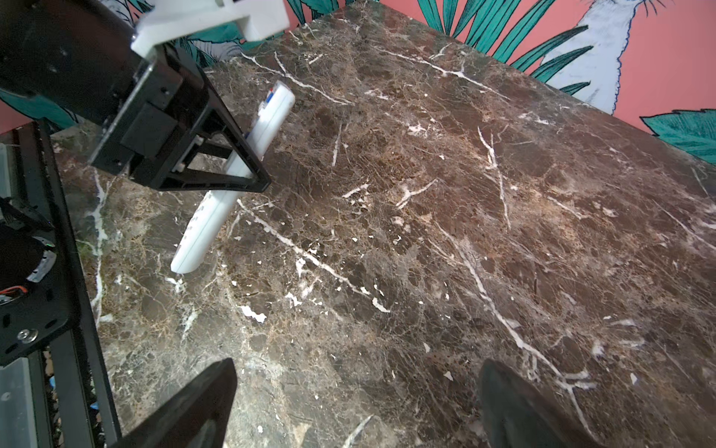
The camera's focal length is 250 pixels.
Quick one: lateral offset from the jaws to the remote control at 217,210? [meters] 0.115 meters left
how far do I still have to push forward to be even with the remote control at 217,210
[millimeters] 139 millimeters
